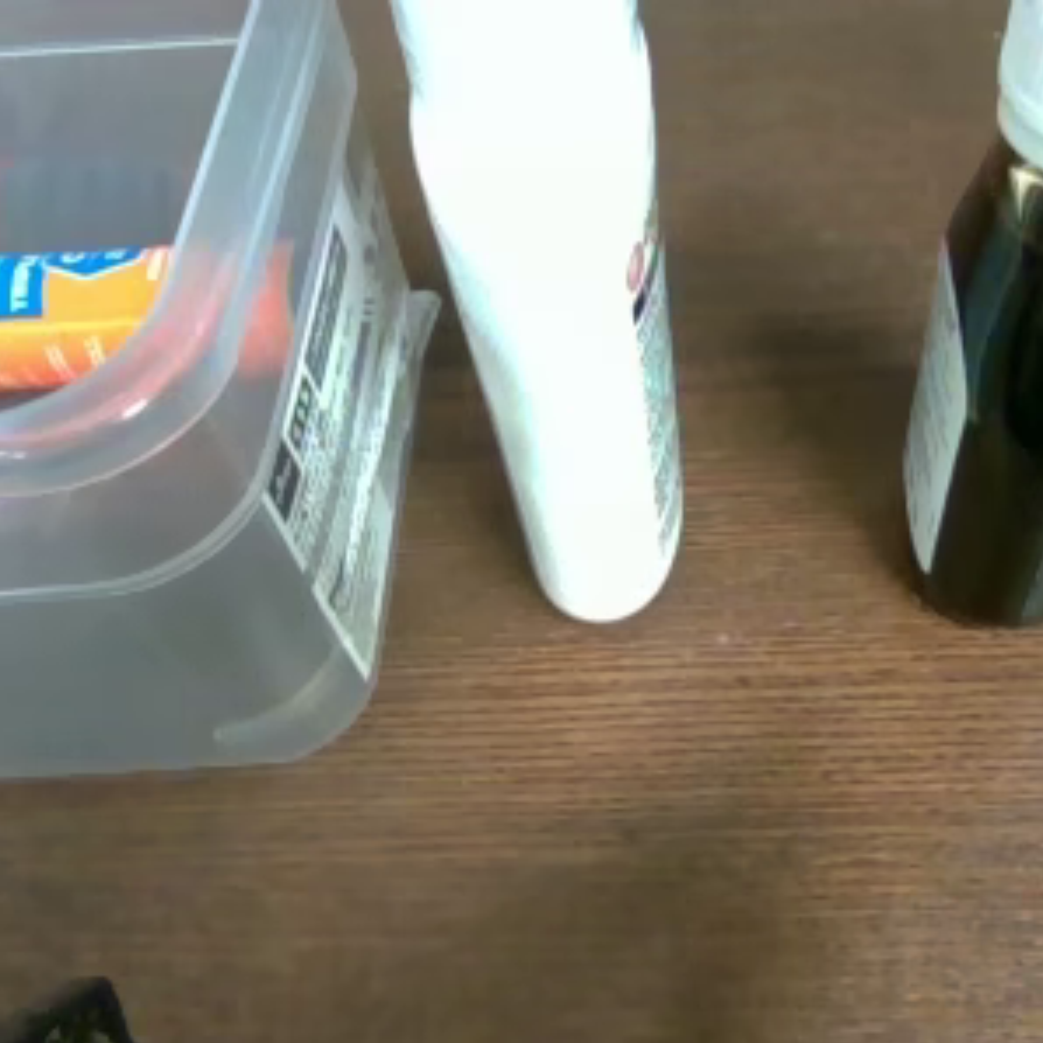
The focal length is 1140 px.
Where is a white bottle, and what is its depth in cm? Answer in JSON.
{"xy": [533, 85], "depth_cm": 12.8}
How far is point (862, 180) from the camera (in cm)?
27.6
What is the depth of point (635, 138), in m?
0.14
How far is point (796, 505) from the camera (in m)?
0.23
